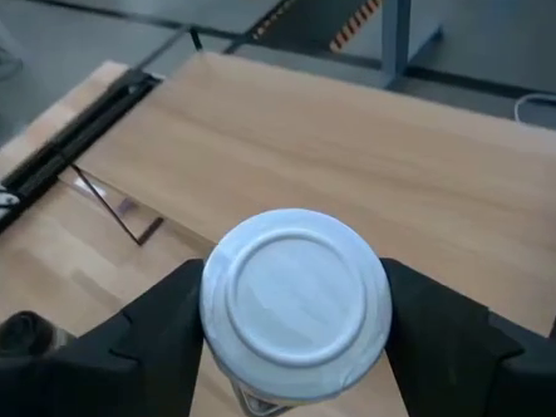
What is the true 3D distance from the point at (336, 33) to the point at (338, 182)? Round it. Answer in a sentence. I get 200 cm.
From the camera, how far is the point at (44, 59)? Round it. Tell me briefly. Somewhere near 261 cm.
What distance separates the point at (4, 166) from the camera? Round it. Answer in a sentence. The point at (4, 166) sits about 66 cm away.
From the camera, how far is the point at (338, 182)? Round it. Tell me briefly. Somewhere near 31 cm.
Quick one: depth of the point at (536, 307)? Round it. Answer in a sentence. The camera is 23 cm from the point at (536, 307).
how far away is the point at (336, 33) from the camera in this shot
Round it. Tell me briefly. Roughly 210 cm from the viewpoint.
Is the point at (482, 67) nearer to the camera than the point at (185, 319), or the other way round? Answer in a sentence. It's the point at (185, 319).
